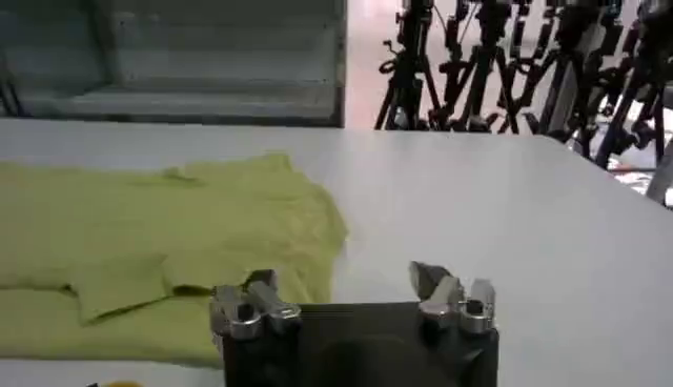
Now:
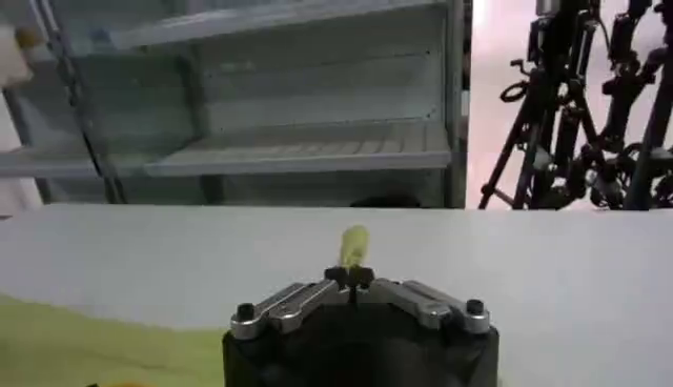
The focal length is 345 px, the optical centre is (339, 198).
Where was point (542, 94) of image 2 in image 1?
[405, 68]
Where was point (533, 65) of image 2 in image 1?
[402, 46]
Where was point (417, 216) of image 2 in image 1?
[291, 130]
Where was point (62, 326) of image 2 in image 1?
[49, 174]
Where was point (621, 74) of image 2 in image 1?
[452, 59]
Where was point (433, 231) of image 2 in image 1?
[298, 136]
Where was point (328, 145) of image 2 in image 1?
[237, 96]
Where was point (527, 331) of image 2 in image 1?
[330, 169]
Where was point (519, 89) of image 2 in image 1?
[391, 64]
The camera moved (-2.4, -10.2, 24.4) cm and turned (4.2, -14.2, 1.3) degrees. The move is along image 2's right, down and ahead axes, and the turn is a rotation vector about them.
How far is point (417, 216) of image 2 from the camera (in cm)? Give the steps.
Same point in image 1: (291, 130)
Lens distortion: small
Corrected for the turn = (291, 130) rotated by (-4.2, 14.2, -1.3) degrees = (376, 156)
Disparity in y = 156 − 216 = -60 px
Pixels from centre = 156 − 198 = -42 px
Depth = (focal length × move down − pixels from centre × move ahead) / disparity = (345 × (-10.2) − (-42) × 24.4) / (-60) = (-3519 − (-1024.8)) / (-60) = -2494.2 / (-60) = 41.6 cm
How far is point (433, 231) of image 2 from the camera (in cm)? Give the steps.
Same point in image 1: (298, 136)
Lens distortion: small
Corrected for the turn = (298, 136) rotated by (-4.2, 14.2, -1.3) degrees = (383, 162)
Disparity in y = 162 − 231 = -69 px
Pixels from centre = 162 − 198 = -36 px
Depth = (focal length × move down − pixels from centre × move ahead) / disparity = (345 × (-10.2) − (-36) × 24.4) / (-69) = (-3519 − (-878.4)) / (-69) = -2640.6 / (-69) = 38.3 cm
